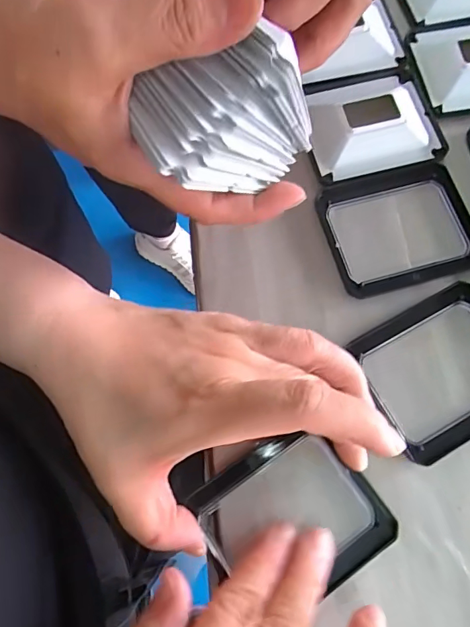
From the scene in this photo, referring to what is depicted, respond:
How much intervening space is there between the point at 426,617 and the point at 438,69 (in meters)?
0.308

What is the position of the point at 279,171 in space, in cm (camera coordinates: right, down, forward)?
(2.0, -6.3, 20.4)

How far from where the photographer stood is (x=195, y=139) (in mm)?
169

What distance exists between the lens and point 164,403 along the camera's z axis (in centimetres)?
17.7

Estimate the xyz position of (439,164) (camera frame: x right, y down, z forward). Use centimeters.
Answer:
(12.1, -8.8, 27.3)

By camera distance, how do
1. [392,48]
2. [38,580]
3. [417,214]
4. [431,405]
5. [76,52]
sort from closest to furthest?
[76,52], [38,580], [431,405], [417,214], [392,48]

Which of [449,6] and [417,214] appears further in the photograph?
[449,6]

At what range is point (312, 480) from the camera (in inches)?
8.83

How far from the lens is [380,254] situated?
0.845 ft

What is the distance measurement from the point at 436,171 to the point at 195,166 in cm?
16.9

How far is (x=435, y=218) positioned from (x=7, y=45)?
22.4cm

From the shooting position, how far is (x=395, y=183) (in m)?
0.272

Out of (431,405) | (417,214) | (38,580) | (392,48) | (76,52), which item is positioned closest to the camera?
(76,52)

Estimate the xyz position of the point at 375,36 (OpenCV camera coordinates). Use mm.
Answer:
(89, -175, 292)

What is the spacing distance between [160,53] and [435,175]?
0.182m

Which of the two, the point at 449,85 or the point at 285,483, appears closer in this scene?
the point at 285,483

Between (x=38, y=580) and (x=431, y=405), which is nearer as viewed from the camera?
(x=38, y=580)

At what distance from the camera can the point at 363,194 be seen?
0.269 meters

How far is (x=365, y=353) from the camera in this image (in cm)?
24.1

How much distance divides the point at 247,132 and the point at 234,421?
0.109 m

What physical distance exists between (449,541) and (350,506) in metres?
0.047

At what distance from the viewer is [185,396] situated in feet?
0.577

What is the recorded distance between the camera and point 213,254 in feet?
0.839
